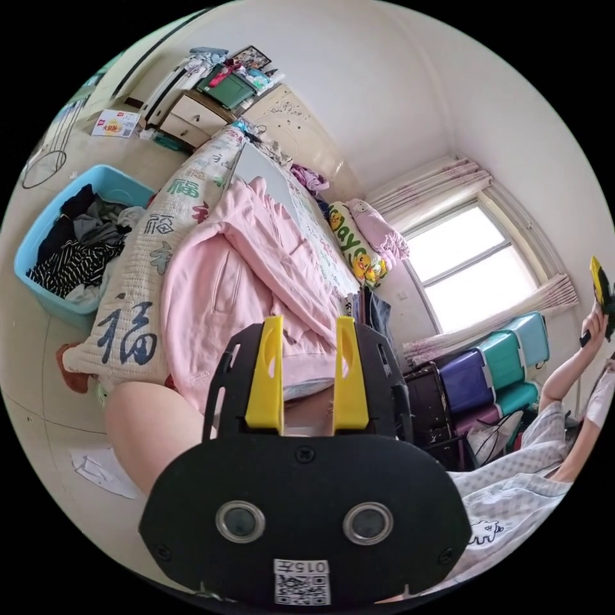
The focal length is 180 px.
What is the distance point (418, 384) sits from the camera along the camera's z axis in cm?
107.0

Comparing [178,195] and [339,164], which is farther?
[339,164]

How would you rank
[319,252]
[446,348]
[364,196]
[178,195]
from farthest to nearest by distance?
[364,196]
[446,348]
[319,252]
[178,195]

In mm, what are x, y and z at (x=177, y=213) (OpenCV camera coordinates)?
(-303, -225, 304)

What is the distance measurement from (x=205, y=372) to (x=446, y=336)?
181.2cm

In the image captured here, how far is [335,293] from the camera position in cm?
93.6

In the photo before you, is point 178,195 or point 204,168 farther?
point 204,168

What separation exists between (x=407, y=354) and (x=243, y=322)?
165.8 centimetres

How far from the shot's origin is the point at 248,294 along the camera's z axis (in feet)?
1.162

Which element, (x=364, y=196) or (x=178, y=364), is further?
(x=364, y=196)

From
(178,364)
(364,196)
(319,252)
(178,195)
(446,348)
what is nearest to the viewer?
(178,364)

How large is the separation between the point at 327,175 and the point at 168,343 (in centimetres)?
256.0

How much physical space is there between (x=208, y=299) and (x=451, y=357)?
176.8 centimetres

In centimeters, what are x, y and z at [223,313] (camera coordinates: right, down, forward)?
(-14.9, 0.2, 28.7)

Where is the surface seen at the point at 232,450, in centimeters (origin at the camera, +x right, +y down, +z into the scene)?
(-2.6, 4.5, 4.6)

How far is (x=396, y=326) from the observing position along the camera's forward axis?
5.924ft

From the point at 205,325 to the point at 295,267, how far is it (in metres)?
0.365

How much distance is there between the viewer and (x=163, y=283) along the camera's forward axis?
0.748ft

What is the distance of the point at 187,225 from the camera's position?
317mm

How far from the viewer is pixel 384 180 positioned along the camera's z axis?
2.166 metres

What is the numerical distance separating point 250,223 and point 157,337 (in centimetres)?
42.9

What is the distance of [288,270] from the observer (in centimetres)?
53.4

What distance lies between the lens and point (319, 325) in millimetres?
505
